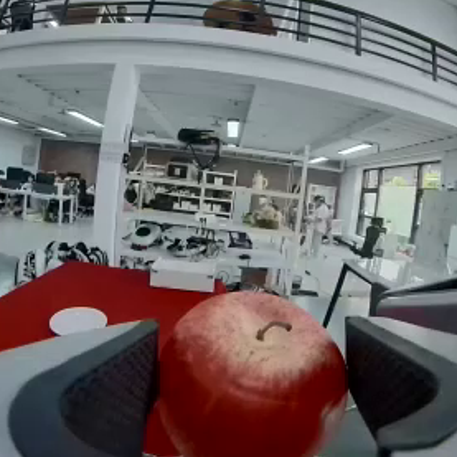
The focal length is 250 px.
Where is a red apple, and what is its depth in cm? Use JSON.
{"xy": [243, 398], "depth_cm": 6.0}
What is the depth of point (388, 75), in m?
2.563
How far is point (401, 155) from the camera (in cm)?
529.1
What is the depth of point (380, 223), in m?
4.771
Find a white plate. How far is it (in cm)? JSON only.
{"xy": [66, 322], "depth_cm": 54.5}
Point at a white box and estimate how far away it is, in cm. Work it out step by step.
Position in the image: (177, 274)
Edges: (150, 274), (213, 277)
Apparent size = √((213 − 150)² + (277 − 274)²) = 63 px
Actual size ≈ 24.3 cm
Distance from the camera = focal length × actual size / apparent size = 250 × 24.3 / 63 = 96.4 cm
